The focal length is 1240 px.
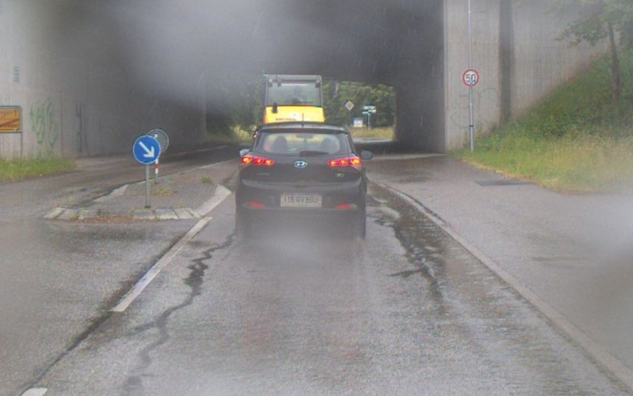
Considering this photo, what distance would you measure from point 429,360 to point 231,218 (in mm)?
11486

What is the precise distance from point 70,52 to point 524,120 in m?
17.2

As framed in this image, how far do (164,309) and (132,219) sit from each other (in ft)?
4.90

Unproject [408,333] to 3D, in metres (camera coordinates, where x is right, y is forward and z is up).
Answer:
(0.67, 9.06, -0.93)

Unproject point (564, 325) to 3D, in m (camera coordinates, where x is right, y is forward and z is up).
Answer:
(1.85, 9.32, -0.90)

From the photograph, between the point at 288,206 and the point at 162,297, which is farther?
the point at 162,297

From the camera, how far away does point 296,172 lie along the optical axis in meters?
15.5

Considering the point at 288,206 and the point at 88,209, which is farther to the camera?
the point at 88,209

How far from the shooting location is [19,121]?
34380 millimetres

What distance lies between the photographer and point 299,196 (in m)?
15.5

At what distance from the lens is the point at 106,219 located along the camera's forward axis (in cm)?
1878

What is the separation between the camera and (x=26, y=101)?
3965 cm

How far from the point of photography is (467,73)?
41.4 meters

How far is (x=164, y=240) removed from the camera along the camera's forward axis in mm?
19262

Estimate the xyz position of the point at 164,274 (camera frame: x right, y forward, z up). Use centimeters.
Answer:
(-234, 1926, -112)

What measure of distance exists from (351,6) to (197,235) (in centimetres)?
3684

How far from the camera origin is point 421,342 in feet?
28.6

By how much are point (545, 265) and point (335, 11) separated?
4508 centimetres

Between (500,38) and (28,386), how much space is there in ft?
140

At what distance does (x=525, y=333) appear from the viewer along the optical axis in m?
8.90

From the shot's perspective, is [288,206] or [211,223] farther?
[211,223]
